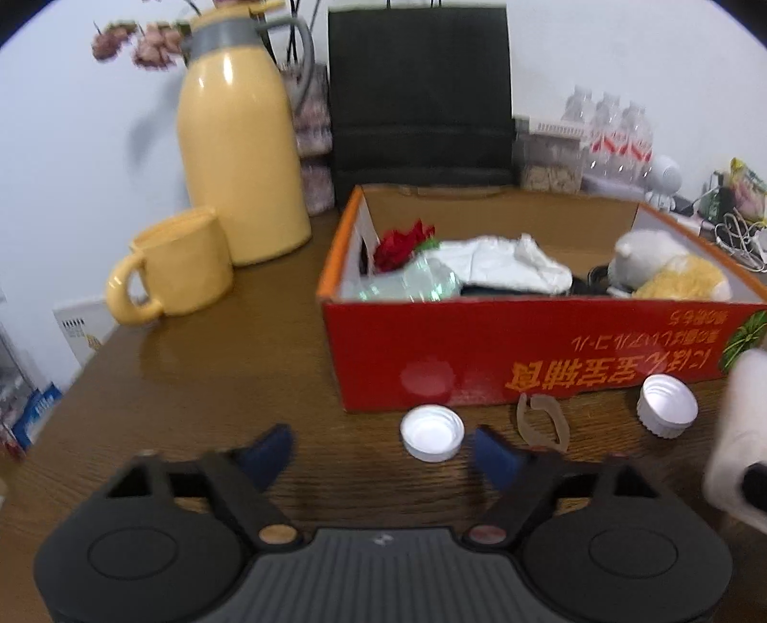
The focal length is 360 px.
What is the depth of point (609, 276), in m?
0.272
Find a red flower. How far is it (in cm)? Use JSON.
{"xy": [405, 242], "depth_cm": 26.8}
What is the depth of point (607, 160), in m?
0.474
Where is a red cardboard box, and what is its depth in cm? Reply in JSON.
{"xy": [528, 355], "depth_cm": 16.3}
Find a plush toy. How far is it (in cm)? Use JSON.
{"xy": [671, 269], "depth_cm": 18.0}
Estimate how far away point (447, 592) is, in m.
0.045
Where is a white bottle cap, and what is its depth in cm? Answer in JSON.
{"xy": [432, 432], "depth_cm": 16.8}
